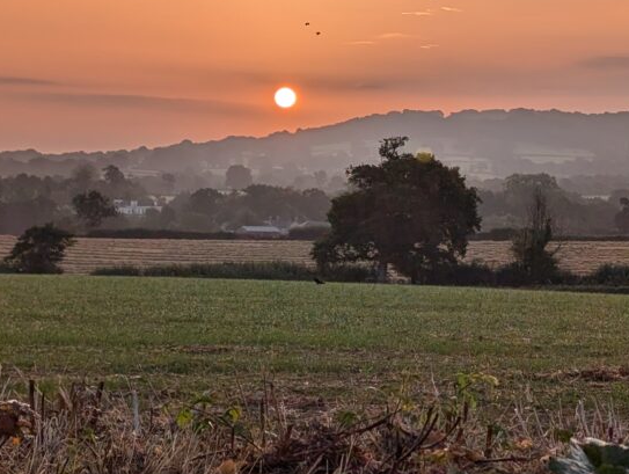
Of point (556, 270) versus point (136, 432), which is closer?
point (136, 432)

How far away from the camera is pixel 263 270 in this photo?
6383 centimetres

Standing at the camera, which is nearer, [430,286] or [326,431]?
[326,431]

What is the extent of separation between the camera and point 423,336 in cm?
2917

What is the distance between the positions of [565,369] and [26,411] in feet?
67.1

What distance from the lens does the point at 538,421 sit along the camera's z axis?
4228 mm

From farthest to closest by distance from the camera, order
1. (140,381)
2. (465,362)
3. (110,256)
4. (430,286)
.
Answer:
(110,256), (430,286), (465,362), (140,381)

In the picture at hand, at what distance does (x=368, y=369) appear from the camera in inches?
850

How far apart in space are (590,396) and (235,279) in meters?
42.0

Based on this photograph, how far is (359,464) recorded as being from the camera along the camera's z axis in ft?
12.0

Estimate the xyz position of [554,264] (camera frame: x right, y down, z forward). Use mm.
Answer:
(15319, 1779, 62765)

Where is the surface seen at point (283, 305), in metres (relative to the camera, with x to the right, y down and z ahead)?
(-1.21, 2.66, 38.92)

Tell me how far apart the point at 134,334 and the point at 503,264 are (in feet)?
139

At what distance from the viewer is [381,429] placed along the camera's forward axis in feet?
13.0

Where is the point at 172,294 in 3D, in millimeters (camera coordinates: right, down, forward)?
(-6211, 2512, 43584)

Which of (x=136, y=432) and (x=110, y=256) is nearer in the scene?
(x=136, y=432)

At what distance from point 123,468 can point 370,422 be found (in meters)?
1.25

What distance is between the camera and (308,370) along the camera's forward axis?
2138cm

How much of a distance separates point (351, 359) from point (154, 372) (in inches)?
199

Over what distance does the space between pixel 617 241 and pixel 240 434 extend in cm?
7853

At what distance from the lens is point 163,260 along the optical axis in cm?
7475

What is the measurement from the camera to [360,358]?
23613mm

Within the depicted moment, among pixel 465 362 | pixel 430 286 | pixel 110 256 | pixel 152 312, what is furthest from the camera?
pixel 110 256
